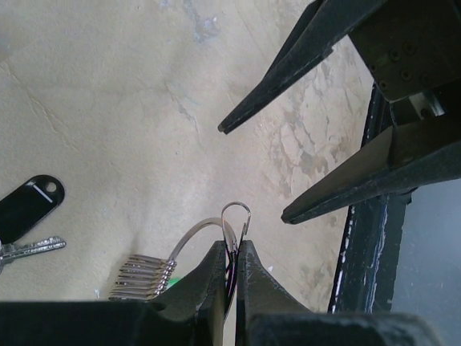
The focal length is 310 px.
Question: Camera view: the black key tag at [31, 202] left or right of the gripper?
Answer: left

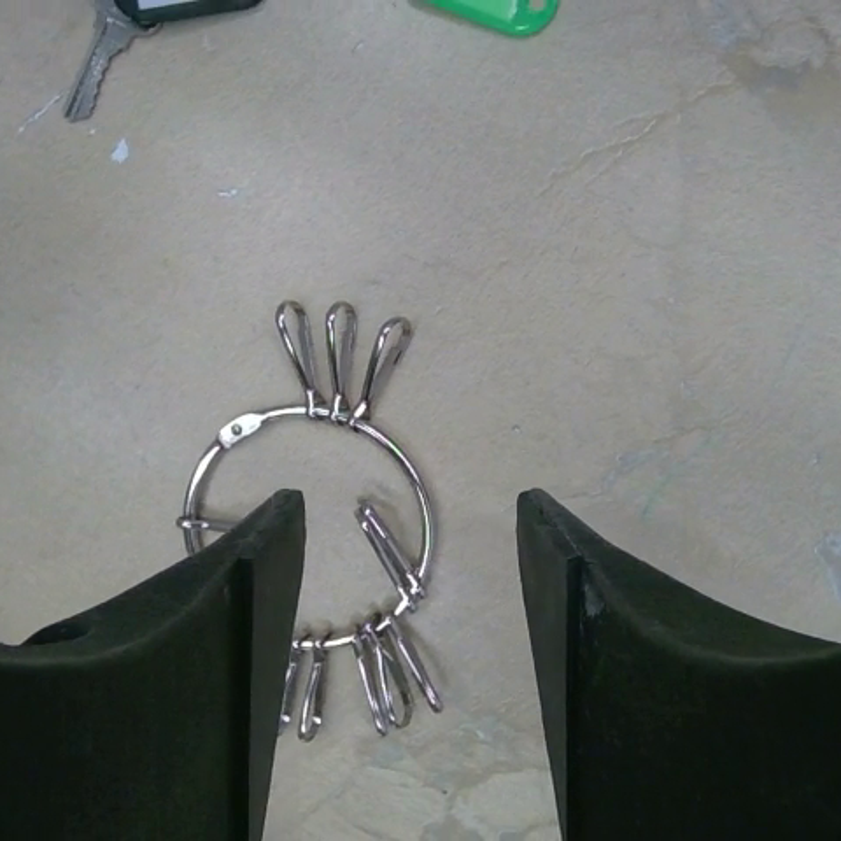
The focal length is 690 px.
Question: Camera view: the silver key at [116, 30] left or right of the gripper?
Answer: left

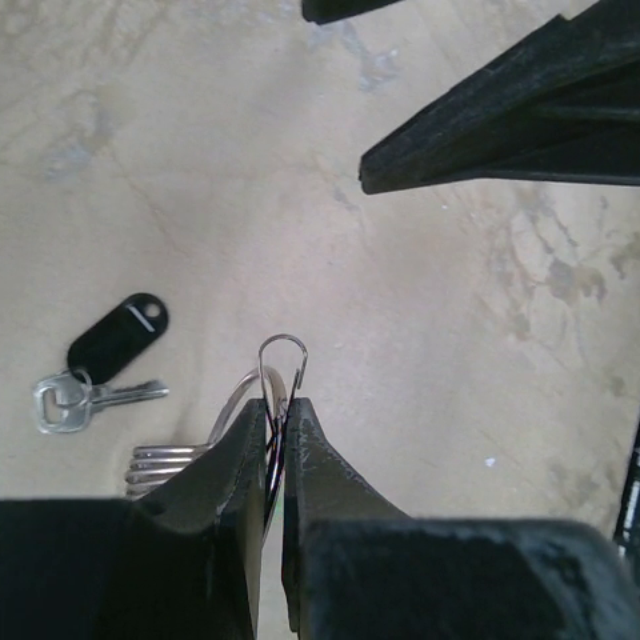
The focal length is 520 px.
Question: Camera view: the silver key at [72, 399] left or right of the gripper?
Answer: left

